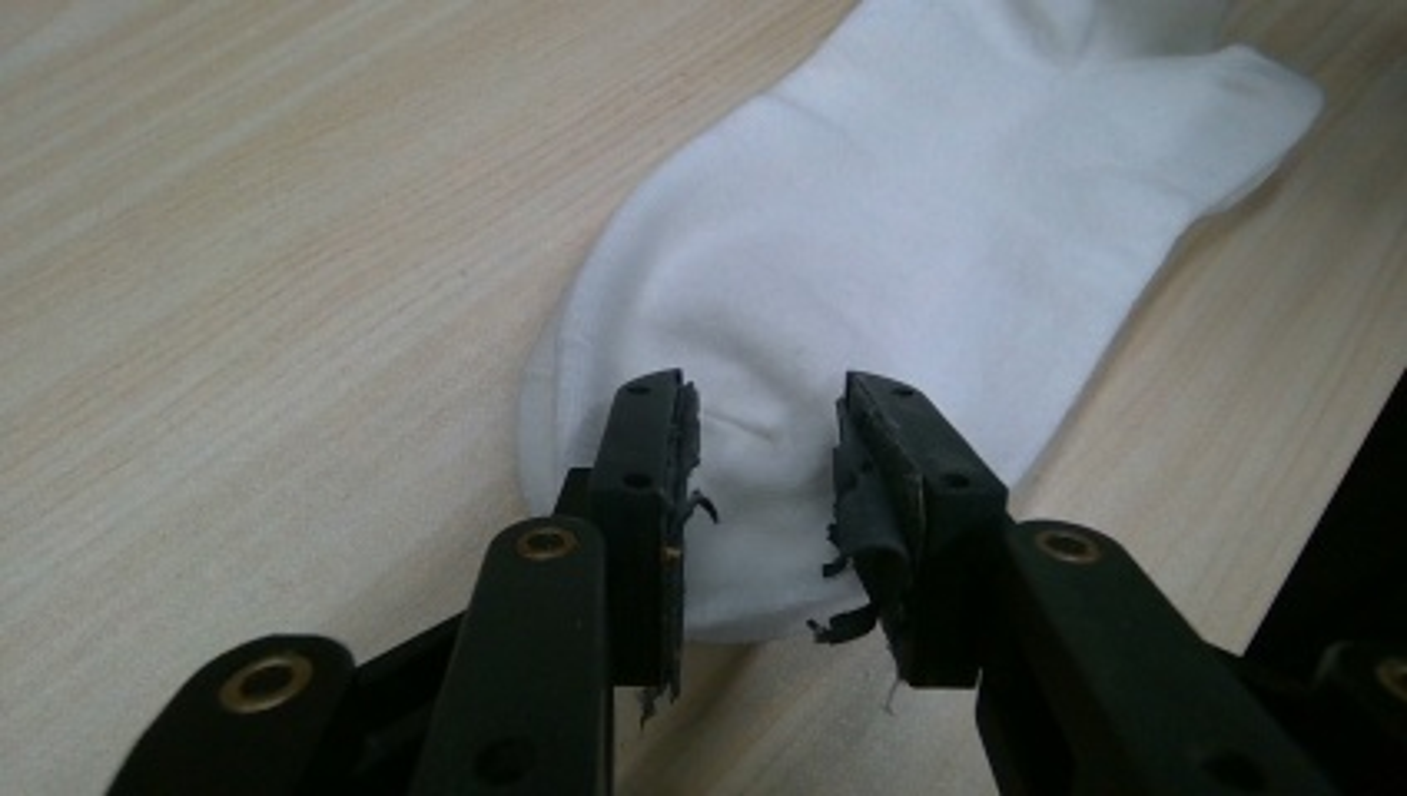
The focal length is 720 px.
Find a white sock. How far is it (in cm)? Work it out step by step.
Location: (917, 223)
Opposite edges: (717, 126), (1065, 409)
Size in pixels = sqrt((1065 - 717)^2 + (409 - 126)^2) = 449 px
Actual size ≈ 7.9 cm
Distance = focal length * actual size / size in pixels = 720 * 7.9 / 449 = 12.7 cm
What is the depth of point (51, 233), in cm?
12.0
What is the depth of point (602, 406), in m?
0.10
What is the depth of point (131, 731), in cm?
9.6
